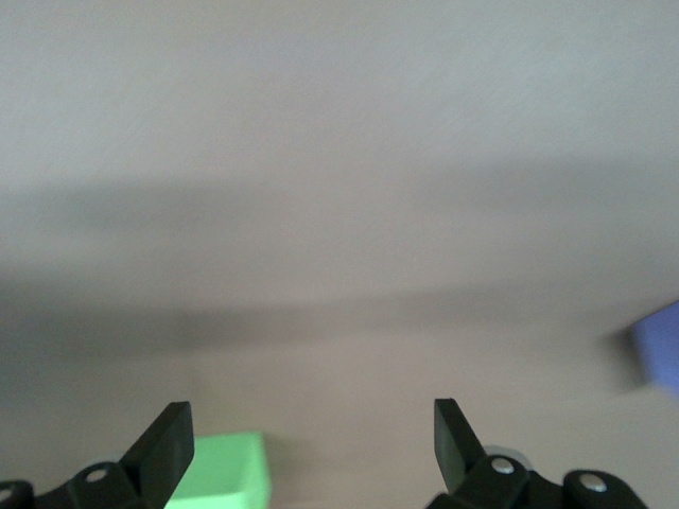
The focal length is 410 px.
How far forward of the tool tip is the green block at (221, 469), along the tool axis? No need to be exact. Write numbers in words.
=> five inches
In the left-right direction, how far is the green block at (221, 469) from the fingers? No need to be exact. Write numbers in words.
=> left: three inches
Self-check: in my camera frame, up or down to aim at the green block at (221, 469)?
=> down
